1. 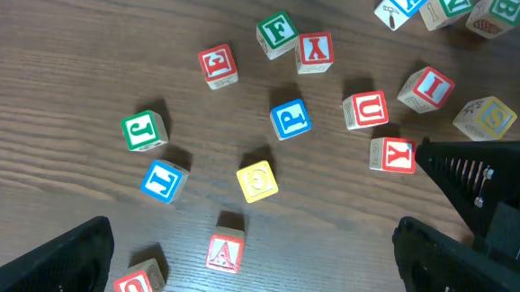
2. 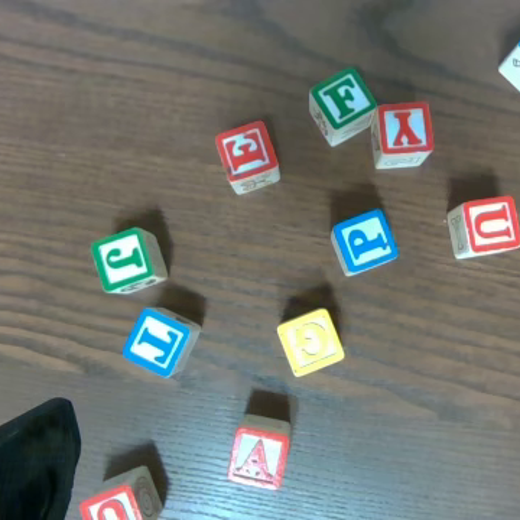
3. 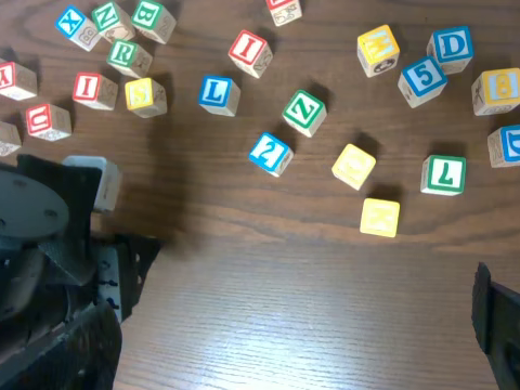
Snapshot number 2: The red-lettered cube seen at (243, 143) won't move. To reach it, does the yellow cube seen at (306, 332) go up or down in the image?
up
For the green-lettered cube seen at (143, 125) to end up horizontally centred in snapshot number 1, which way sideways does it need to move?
right
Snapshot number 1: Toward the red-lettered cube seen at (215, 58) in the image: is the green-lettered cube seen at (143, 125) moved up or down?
up
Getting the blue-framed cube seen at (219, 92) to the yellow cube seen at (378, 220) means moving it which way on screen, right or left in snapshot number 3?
right
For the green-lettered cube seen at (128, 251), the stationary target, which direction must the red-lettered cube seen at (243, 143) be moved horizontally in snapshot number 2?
left
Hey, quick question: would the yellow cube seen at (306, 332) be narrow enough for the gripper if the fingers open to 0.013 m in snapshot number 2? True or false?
false
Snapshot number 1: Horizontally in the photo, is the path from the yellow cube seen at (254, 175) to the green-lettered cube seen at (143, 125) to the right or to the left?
left
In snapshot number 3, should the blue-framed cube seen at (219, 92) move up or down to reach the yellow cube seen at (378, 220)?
down
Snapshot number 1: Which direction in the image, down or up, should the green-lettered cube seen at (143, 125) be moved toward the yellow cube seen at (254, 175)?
down
